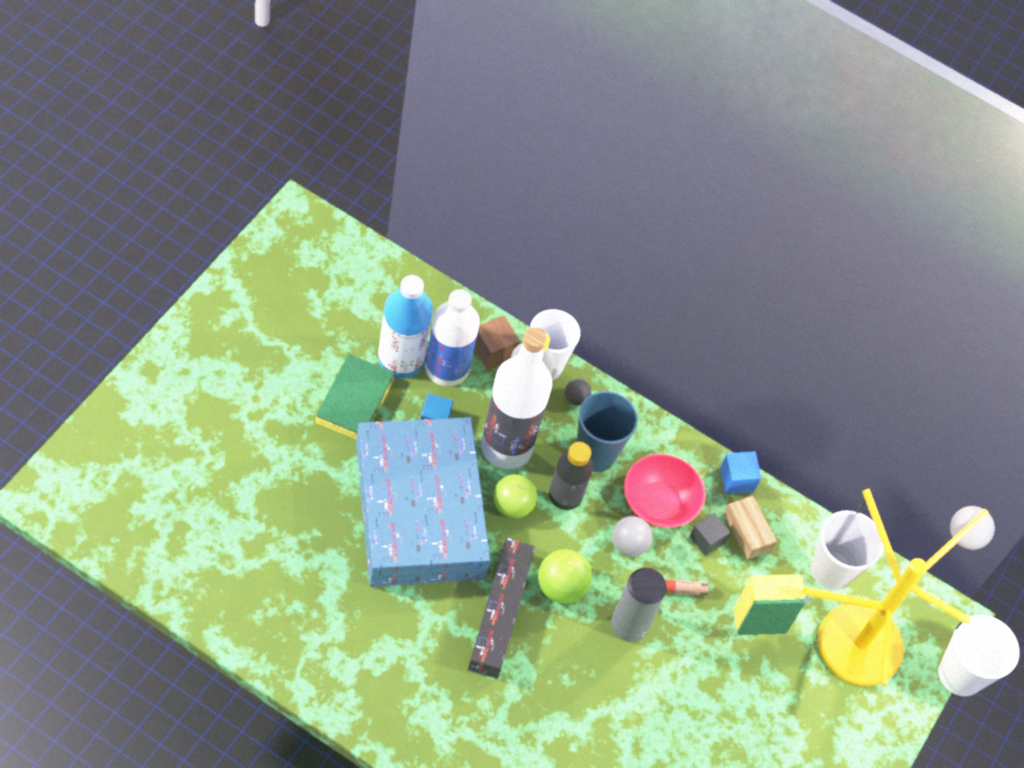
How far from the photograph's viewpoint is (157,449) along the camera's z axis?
2.659m

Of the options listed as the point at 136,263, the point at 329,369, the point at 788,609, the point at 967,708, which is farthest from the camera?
the point at 136,263

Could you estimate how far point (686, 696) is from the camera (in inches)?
101.30

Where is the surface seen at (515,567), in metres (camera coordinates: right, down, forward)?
(0.005, 0.251, 2.597)

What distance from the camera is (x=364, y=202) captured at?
368.6 centimetres

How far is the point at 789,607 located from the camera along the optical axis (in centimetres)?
250.0

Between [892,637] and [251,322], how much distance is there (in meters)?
1.023

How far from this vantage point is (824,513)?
274.3cm

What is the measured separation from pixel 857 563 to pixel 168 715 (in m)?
1.204

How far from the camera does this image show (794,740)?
2.561 metres

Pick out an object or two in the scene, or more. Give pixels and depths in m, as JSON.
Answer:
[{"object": "sponge", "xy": [354, 396], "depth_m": 2.714}, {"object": "box", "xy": [501, 608], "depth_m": 2.563}]

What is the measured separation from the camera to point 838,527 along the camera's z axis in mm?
2559

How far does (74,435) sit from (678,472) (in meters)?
0.855

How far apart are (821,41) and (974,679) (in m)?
0.874

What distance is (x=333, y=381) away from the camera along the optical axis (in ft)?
8.933

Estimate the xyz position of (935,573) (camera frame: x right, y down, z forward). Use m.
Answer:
(0.748, 0.335, 3.353)

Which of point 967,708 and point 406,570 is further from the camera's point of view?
point 967,708

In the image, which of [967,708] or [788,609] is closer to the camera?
[788,609]
